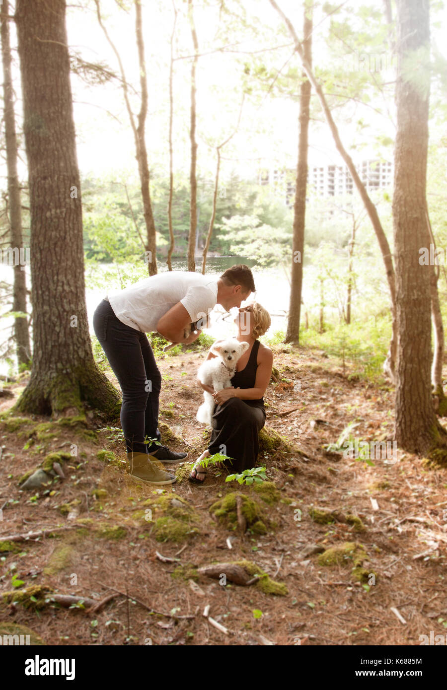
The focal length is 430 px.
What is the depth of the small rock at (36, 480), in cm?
348.8
